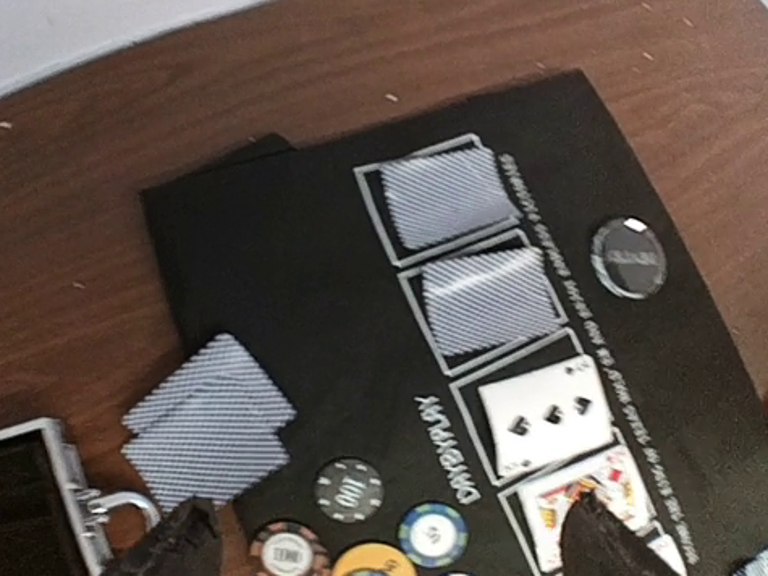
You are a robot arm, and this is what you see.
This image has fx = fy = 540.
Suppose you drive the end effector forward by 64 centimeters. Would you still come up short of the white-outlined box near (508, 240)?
No.
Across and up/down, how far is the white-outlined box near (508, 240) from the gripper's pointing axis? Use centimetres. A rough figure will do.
8 to the right, 6 down
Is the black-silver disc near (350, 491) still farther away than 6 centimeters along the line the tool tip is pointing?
Yes.
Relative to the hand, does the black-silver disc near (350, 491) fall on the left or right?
left
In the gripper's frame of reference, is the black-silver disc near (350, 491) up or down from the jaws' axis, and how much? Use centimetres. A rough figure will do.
16 down
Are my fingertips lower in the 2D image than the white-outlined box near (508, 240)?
Yes.
